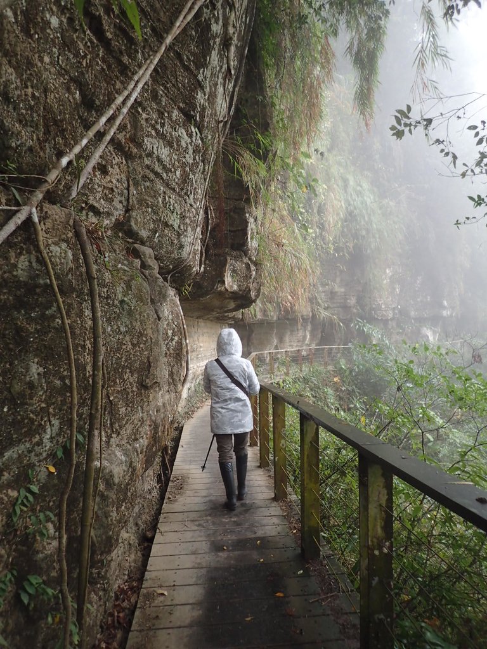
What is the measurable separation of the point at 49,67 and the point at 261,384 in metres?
3.34

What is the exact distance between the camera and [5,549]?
4.58ft

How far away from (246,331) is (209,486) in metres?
11.0

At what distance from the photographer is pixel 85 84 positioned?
6.48 ft

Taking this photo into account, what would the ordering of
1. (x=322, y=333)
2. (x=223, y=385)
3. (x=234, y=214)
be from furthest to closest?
1. (x=322, y=333)
2. (x=234, y=214)
3. (x=223, y=385)

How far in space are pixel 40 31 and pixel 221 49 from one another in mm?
2148

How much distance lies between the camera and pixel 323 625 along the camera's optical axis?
1.85 m

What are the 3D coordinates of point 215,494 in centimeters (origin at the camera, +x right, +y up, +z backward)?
(-29, -176, -358)

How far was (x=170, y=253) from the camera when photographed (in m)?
3.02

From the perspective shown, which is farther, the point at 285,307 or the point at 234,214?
the point at 285,307

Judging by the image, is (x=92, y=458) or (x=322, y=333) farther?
(x=322, y=333)

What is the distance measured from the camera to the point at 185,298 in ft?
20.0

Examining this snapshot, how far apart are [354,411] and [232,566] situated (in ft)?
20.7

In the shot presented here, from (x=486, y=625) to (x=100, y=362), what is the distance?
82.8 inches

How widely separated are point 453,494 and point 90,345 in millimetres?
1679

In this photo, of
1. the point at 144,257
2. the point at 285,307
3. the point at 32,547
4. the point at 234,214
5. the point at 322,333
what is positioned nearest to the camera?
the point at 32,547

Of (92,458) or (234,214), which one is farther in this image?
(234,214)

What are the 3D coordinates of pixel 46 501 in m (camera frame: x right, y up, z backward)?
(-0.90, -0.81, -1.58)

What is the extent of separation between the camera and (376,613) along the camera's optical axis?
144 centimetres

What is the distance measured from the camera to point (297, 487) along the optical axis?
3.69m

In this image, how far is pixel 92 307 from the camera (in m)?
1.74

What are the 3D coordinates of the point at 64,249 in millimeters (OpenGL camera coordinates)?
(-904, 381, -1745)

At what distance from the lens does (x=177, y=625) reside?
6.25ft
